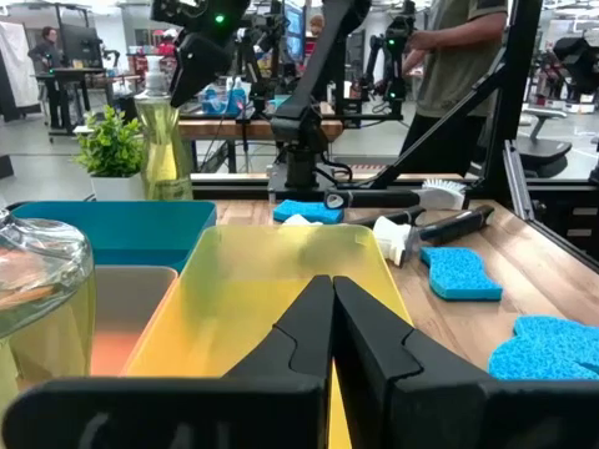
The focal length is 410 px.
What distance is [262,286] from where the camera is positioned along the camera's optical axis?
0.483 meters

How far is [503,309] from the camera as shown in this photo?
1.440 feet

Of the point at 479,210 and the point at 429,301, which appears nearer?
the point at 429,301

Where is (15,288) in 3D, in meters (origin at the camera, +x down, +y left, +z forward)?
(0.033, 0.144, 0.202)

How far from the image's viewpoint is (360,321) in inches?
3.09

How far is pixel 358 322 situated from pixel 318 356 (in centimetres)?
1.7

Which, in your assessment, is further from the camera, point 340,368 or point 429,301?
point 429,301

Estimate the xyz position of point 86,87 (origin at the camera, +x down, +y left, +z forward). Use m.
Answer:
(-1.353, 2.106, 3.985)

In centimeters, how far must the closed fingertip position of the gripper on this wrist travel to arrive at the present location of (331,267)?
37.5

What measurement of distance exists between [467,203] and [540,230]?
0.155 metres

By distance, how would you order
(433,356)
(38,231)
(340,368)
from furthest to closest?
(38,231) > (340,368) > (433,356)

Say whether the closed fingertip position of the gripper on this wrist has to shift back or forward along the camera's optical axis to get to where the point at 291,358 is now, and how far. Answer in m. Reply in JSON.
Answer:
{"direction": "back", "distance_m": 0.047}

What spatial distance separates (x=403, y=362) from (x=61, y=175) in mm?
3711

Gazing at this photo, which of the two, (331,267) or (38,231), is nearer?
(38,231)

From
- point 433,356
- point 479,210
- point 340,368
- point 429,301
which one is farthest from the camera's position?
point 479,210

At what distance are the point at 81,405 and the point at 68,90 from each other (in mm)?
4852

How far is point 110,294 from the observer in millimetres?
422

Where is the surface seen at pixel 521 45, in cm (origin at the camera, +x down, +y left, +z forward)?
(-33.1, -40.9, 74.1)

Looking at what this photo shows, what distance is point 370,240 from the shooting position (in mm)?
449

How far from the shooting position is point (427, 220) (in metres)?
0.700

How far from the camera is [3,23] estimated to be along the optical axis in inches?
146.89

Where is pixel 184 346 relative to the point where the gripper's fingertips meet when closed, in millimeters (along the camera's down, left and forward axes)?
(87, 111, 243)

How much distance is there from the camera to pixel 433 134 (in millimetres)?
844

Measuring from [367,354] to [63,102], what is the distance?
4840 millimetres

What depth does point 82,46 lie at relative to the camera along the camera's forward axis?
400.0 centimetres

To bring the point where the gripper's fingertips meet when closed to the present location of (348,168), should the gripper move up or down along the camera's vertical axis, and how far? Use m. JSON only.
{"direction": "up", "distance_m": 0.134}

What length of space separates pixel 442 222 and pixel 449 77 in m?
0.903
